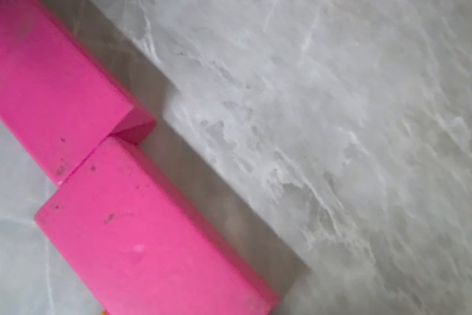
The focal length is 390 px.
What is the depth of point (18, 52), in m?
0.111
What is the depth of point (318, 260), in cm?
10.5
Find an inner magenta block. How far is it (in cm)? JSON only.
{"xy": [157, 268], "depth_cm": 9.4}
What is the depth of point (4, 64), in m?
0.111
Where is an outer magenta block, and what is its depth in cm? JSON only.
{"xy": [37, 77], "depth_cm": 10.9}
